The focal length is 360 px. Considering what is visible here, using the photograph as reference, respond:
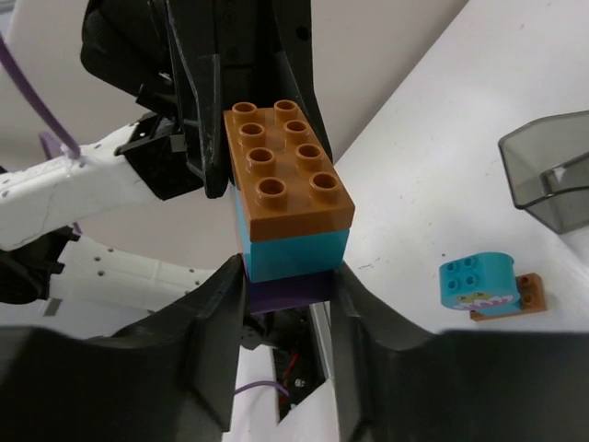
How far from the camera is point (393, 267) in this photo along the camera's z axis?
459 mm

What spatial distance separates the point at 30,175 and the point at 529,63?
0.54m

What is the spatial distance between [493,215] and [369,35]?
390 mm

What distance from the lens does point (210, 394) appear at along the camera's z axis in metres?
0.09

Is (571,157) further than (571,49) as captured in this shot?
No

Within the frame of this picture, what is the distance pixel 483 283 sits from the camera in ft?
0.91

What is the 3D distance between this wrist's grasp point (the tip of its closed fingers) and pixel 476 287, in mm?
197

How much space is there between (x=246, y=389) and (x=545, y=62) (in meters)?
0.64

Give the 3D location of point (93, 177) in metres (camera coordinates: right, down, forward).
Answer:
(-0.183, -0.036, 0.314)

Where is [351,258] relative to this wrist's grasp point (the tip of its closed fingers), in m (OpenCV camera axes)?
(0.078, 0.040, 0.390)

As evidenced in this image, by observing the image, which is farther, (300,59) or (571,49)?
(571,49)

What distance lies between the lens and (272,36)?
18.1cm

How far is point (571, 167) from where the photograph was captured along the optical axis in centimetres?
32.6

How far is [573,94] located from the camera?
35.4 centimetres

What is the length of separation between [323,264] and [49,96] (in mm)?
625

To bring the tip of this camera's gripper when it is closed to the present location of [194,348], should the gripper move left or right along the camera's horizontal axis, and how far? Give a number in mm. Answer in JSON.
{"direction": "left", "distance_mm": 17}

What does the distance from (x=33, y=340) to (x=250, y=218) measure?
0.06 meters

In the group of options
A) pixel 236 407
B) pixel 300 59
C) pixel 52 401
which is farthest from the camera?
pixel 236 407

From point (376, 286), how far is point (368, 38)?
41.3 cm

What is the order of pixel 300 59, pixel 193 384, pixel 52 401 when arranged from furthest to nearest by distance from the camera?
pixel 300 59, pixel 193 384, pixel 52 401

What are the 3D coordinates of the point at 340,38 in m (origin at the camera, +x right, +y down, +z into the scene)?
(0.064, -0.299, 0.596)

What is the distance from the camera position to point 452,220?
1.356 ft

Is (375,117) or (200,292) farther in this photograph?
(375,117)

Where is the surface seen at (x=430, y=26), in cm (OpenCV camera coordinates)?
(21.6, -32.5, 60.6)

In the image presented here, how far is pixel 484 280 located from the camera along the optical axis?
277 mm

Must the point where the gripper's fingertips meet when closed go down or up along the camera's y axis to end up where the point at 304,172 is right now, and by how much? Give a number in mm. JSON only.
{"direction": "up", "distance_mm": 33}

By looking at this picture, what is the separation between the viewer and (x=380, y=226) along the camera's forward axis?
51.4 cm
